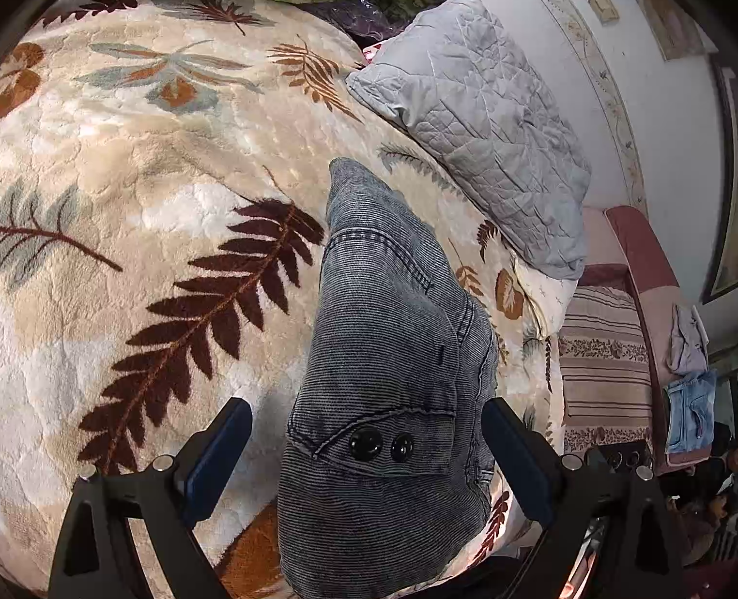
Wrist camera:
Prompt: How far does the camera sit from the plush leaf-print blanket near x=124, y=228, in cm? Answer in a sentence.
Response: Relative to the camera, the plush leaf-print blanket near x=124, y=228 sits at a depth of 10.1 cm.

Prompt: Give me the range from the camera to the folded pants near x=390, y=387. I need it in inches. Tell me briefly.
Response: The depth of the folded pants near x=390, y=387 is 4.8 in.

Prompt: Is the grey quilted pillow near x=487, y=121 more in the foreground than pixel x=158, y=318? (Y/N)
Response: N

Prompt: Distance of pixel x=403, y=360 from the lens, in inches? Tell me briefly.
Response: In camera coordinates, pixel x=403, y=360 has a depth of 5.2 in.

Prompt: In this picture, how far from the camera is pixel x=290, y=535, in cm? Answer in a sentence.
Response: From the viewpoint of this photo, pixel x=290, y=535 is 9.0 cm away.

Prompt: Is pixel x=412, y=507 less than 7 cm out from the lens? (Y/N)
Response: N

